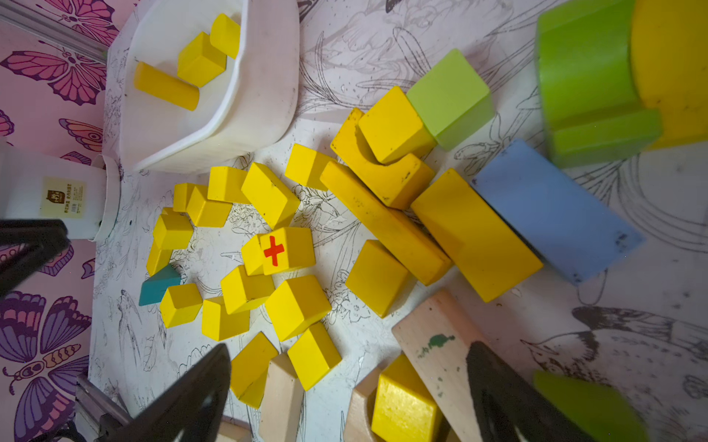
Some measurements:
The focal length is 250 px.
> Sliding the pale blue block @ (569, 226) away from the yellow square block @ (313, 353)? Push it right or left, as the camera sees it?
Right
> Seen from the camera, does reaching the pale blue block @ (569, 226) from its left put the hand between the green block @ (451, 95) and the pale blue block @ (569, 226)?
Yes
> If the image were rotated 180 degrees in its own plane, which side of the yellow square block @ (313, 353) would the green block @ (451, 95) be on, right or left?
Left
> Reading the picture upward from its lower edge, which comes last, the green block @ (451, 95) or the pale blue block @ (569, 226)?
The green block
